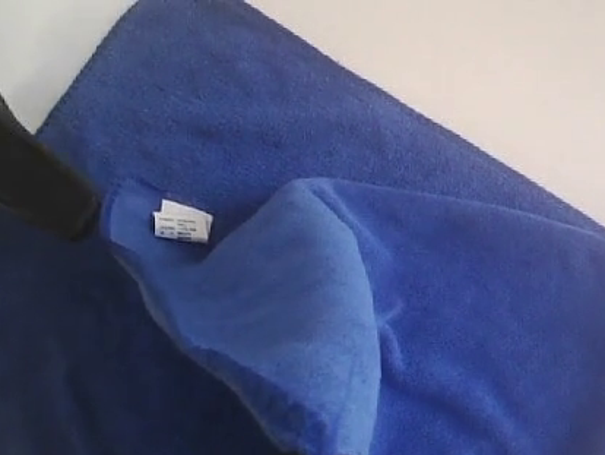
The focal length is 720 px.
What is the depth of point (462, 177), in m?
0.364
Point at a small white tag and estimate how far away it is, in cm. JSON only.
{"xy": [179, 223], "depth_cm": 35.4}
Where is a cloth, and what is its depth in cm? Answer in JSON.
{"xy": [19, 381], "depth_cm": 35.8}
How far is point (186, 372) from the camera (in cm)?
35.6
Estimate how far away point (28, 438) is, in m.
0.353
